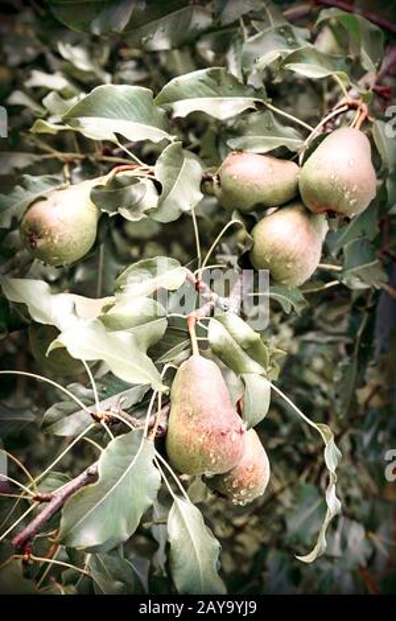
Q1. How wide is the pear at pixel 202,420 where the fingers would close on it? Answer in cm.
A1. 4.6 centimetres

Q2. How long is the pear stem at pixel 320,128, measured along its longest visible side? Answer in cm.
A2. 5.6 centimetres

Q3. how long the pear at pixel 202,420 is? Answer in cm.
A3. 7.7 centimetres

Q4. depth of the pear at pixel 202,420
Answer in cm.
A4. 84.0 centimetres

